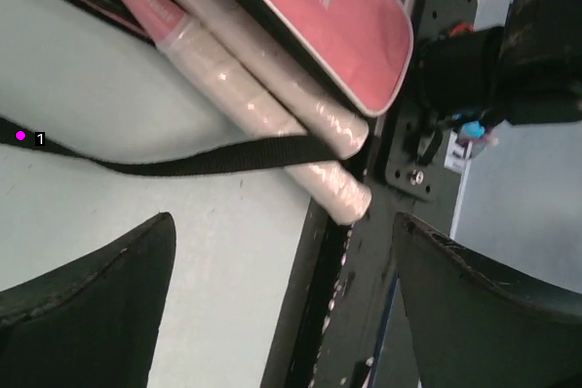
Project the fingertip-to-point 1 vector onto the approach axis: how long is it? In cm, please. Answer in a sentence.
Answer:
The approach-axis offset between the TCP and point 1 is 5.5 centimeters.
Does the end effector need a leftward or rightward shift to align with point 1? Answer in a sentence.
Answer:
Compared with the jaws, point 1 is off to the left.
